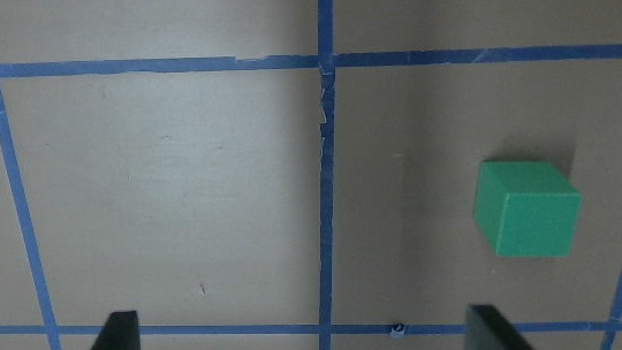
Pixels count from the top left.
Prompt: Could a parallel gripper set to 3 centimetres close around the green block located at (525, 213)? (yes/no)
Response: No.

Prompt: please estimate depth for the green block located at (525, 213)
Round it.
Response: 35 centimetres.

